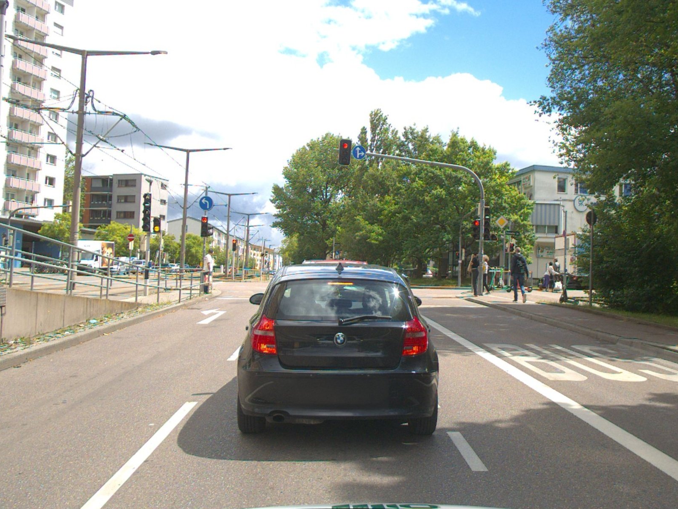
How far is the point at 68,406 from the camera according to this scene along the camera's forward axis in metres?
6.87

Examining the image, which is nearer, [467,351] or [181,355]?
[181,355]

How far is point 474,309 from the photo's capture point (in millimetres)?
21401

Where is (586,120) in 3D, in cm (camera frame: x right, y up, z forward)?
(587, 302, 1613)

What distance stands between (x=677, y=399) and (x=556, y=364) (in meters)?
2.59

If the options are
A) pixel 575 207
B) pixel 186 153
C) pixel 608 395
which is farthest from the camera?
pixel 575 207

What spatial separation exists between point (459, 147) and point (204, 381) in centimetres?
5278

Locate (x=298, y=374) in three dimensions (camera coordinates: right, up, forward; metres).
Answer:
(-0.31, -0.87, 5.23)

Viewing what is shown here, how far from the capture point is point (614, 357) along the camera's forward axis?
11.0 metres

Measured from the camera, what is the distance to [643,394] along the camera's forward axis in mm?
7784

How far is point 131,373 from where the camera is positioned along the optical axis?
8744 millimetres

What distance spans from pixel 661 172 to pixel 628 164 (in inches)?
32.2

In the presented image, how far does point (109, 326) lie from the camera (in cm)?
1337

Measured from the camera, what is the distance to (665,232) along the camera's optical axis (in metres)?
21.4

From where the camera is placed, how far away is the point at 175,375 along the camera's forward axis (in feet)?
28.7

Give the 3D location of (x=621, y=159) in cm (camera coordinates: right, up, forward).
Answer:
(587, 189, 1412)

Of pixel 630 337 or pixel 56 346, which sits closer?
pixel 56 346

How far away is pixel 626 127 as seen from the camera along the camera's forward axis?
14.2m

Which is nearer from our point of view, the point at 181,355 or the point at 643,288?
the point at 181,355

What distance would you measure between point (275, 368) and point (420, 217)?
5151 centimetres

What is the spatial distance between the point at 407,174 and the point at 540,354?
50.1 metres

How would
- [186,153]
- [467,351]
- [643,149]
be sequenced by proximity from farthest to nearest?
[186,153] → [643,149] → [467,351]

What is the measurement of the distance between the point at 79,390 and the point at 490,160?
51.3 m
